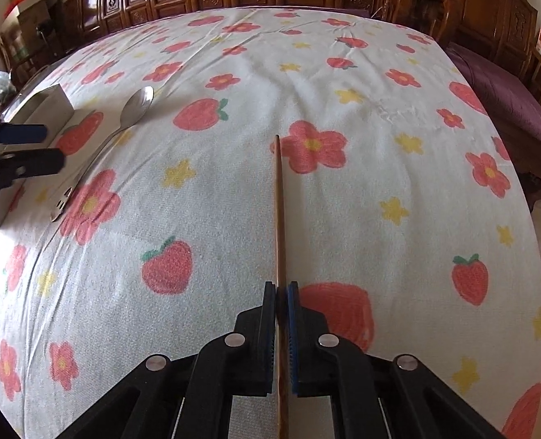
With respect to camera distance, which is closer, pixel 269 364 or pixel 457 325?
pixel 269 364

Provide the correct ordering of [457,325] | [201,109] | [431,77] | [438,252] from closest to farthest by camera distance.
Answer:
[457,325], [438,252], [201,109], [431,77]

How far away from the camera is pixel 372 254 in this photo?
0.444 feet

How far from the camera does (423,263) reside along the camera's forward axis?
0.426 feet

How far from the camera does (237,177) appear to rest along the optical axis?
0.553 feet

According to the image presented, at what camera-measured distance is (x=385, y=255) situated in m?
0.134

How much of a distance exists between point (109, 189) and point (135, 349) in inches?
4.96

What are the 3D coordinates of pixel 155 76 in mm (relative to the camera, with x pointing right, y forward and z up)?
(-153, 269, 188)

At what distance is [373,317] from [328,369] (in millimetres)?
61

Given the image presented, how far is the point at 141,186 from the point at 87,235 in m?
0.057

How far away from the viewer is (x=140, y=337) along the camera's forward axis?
11.7 centimetres

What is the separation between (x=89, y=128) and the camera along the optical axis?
0.227 metres

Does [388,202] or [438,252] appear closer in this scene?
[438,252]

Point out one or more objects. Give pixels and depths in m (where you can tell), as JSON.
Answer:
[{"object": "strawberry-and-flower tablecloth", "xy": [364, 76], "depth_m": 0.238}, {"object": "spoon", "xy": [141, 102], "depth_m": 0.206}, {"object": "brown wooden chopstick", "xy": [280, 207], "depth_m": 0.153}, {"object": "purple-cushioned bench", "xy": [508, 92]}]

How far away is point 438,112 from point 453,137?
0.135 ft

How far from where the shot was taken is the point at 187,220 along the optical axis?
154 millimetres

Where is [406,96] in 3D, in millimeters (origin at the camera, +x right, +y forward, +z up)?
(143, 218, 133)

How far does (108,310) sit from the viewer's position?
125mm
